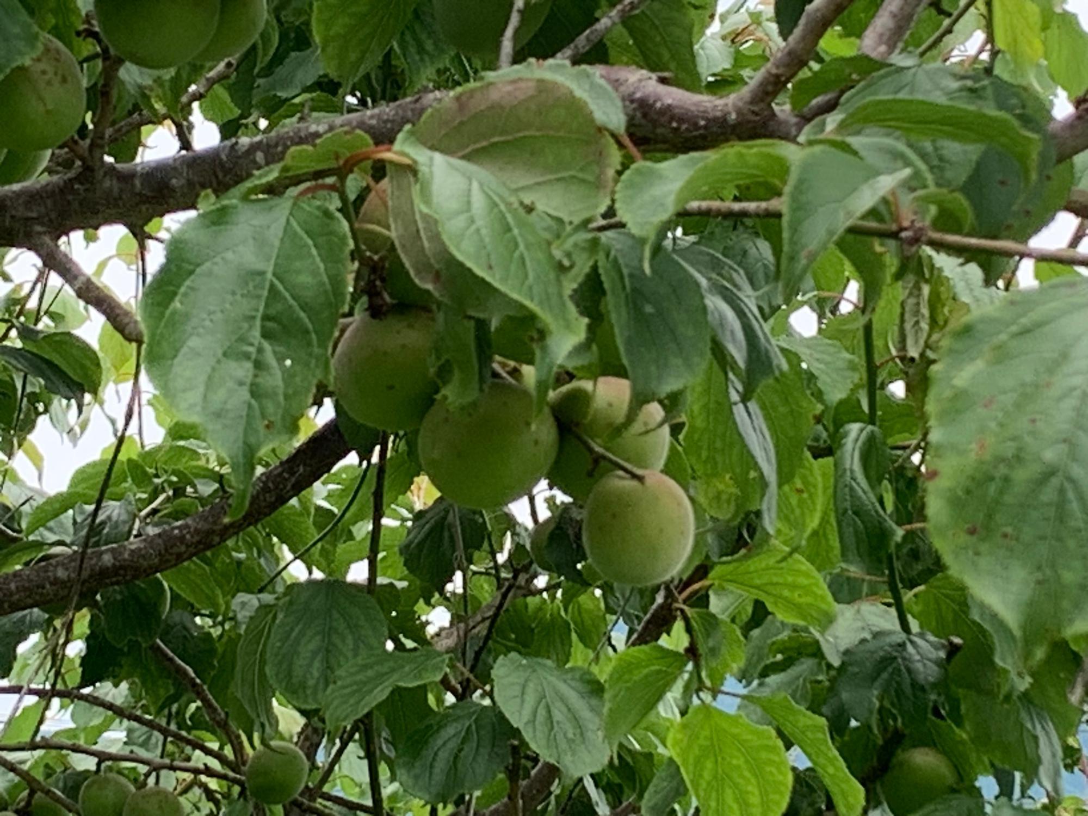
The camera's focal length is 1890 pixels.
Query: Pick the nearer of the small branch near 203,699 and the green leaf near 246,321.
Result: green leaf
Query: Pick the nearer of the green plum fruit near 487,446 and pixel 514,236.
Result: pixel 514,236
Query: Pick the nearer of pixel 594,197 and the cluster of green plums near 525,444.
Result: pixel 594,197
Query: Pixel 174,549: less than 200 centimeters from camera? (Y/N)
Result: Y
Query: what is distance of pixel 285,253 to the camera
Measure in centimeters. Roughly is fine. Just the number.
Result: 46
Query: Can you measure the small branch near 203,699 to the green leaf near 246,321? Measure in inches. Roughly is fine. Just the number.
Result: 20
